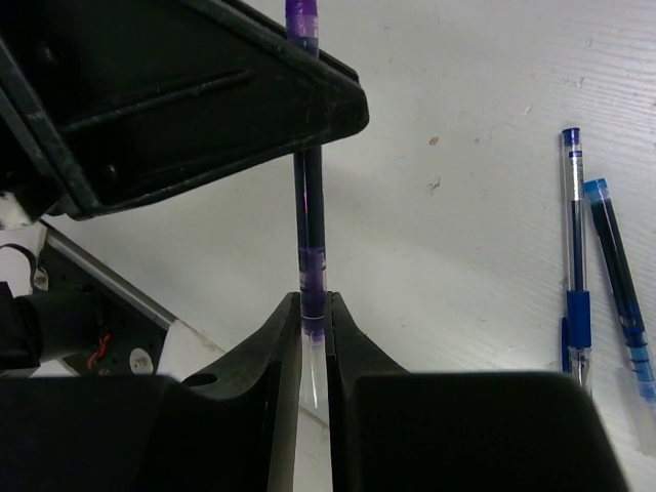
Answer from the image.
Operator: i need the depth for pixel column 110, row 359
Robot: 15.4 inches
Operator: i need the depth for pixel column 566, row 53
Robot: 8.2 inches
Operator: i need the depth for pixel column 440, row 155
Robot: 9.5 inches
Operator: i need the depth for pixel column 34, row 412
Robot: 1.3 inches
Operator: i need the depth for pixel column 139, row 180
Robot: 4.5 inches
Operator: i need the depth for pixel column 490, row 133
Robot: 9.0 inches
